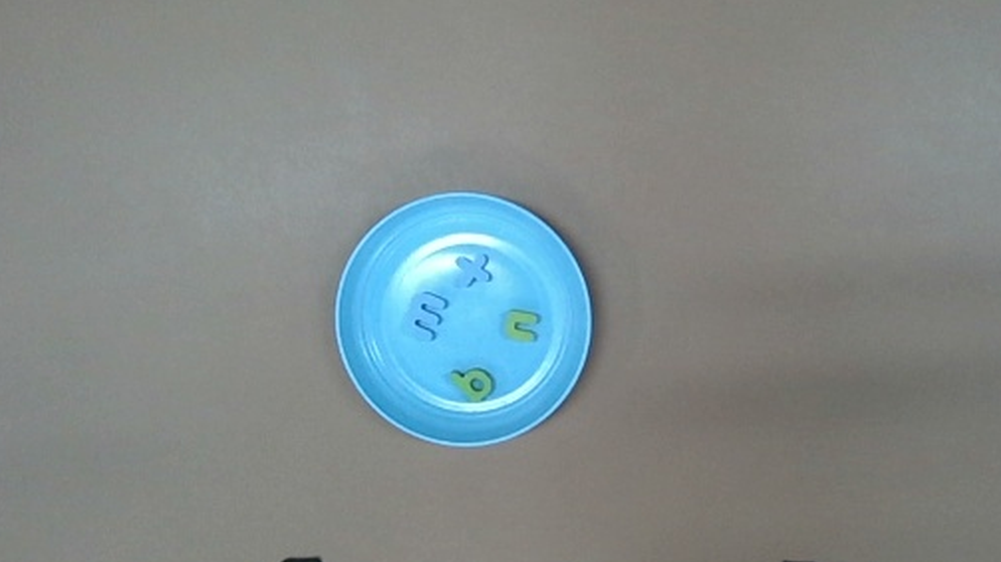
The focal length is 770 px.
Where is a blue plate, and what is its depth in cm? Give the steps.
Pixel: (463, 296)
Opposite edges: (336, 319), (590, 319)
Apparent size = 590 - 336 = 254 px
Physical size ≈ 19.9 cm
Depth = focal length · physical size / apparent size = 770 · 19.9 / 254 = 60.3 cm
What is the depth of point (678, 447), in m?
0.638
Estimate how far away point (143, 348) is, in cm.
62.4
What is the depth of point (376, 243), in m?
0.598
